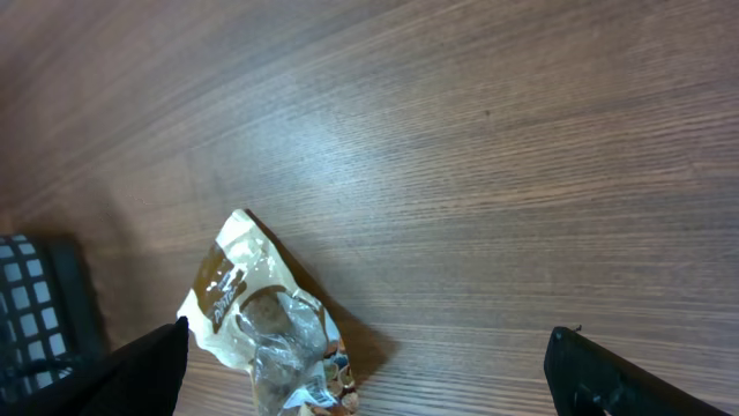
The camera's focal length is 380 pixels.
From the lens, pixel (341, 286) is about 32.2cm away.
Along the camera's viewing axis, pixel (132, 232) is 46.0cm out.
The distance from the camera to pixel (348, 133) is 30.1cm.
